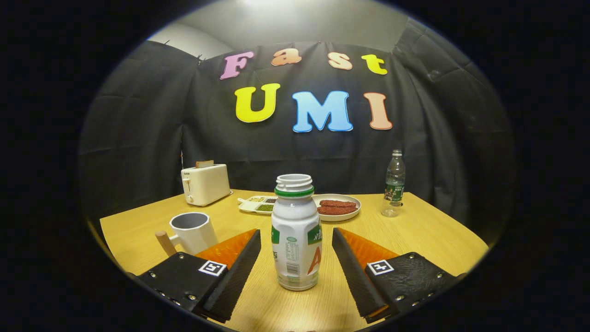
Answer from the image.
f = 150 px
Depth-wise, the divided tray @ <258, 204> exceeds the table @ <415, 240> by 30.5 centimeters.
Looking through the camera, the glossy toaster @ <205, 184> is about 56.5 centimeters away.
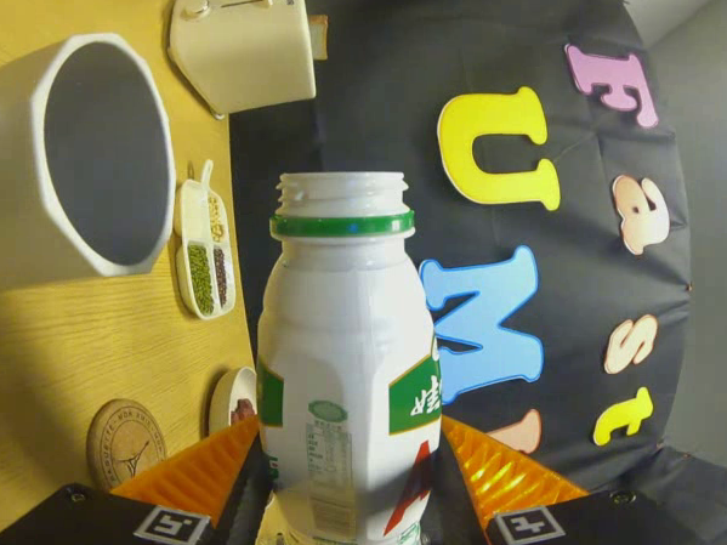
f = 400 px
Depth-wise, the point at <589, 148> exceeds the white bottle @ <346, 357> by 84.3 centimeters.
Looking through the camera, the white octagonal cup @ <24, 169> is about 7.3 centimeters away.
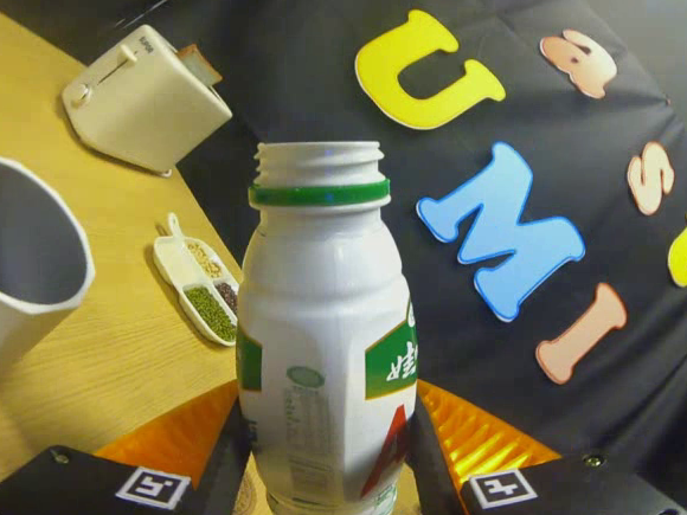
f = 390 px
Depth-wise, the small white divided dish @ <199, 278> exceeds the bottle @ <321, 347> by 34.5 centimeters.
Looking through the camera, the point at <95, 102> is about 39.6 centimeters away.
